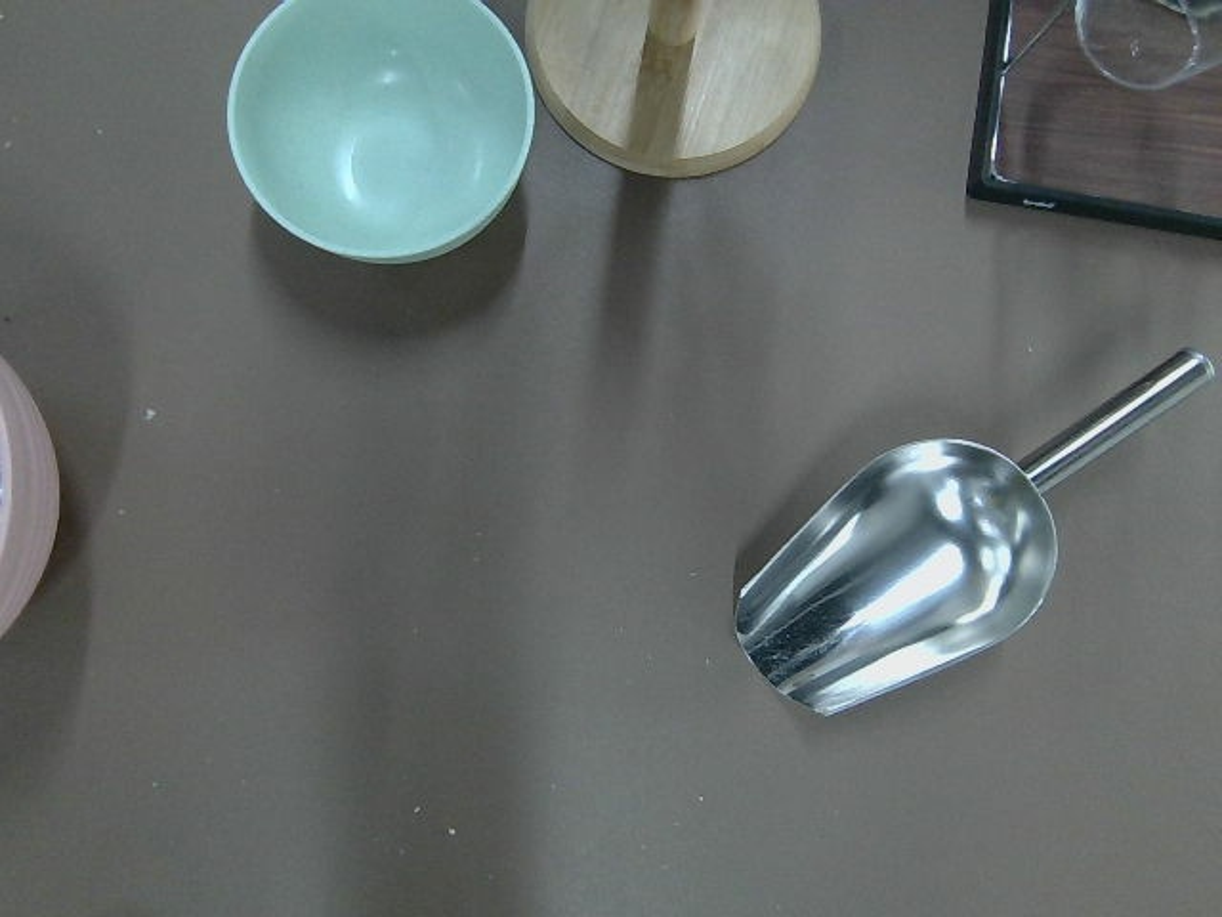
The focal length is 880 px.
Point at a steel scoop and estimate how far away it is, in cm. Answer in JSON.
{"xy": [923, 564], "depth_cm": 40.4}
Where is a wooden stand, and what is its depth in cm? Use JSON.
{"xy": [669, 86], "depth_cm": 44.3}
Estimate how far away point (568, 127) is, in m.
0.446
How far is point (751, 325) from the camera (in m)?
0.442
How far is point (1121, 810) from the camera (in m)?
0.423
